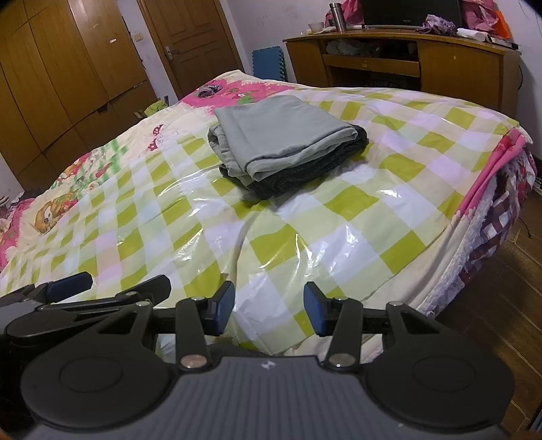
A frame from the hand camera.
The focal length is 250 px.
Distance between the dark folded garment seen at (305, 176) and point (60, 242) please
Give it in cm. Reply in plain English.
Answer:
Straight-line distance, the dark folded garment seen at (305, 176) to point (60, 242): 67.1 cm.
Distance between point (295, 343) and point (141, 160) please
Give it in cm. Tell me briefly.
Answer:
Straight-line distance, point (295, 343) to point (141, 160): 69.0 cm.
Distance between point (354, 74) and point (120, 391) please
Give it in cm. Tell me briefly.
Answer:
Straight-line distance, point (354, 74) to point (120, 391): 162.1 cm.
